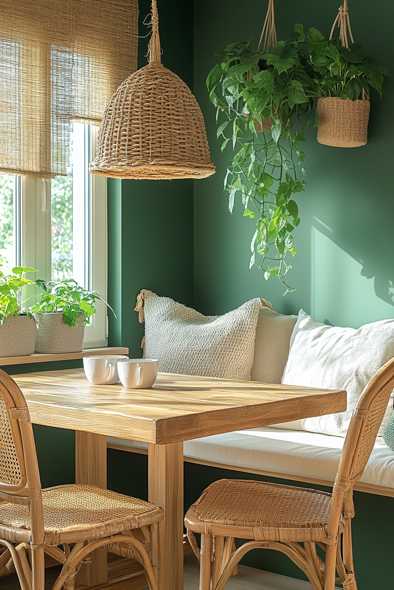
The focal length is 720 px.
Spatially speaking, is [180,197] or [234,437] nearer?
[234,437]

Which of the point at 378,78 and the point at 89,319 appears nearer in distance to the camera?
the point at 378,78

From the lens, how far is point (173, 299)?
12.3ft

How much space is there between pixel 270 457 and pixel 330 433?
312 millimetres

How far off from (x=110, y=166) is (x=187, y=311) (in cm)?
137

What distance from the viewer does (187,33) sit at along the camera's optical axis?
3748 mm

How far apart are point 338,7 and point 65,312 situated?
183cm

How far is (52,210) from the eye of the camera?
3316 millimetres

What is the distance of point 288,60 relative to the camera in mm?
2879

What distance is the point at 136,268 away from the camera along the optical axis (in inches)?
140

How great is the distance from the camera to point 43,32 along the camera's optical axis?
316cm

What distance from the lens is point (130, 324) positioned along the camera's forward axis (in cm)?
353

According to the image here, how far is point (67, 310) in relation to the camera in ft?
10.2

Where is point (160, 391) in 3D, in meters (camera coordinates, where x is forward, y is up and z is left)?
(2.19, -0.29, 0.11)

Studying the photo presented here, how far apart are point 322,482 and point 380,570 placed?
0.45 meters

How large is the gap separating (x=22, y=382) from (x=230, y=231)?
1582 millimetres

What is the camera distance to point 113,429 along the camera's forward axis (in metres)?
1.81

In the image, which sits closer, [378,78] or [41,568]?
[41,568]

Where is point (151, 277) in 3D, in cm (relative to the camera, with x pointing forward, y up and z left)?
(362, 9, 23)

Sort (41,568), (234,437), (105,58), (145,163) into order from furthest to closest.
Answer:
(105,58)
(234,437)
(145,163)
(41,568)

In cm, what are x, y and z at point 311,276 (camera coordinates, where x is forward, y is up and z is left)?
(333, 9, -53)

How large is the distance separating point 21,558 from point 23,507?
20cm

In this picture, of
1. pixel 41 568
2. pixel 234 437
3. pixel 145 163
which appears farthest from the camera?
pixel 234 437
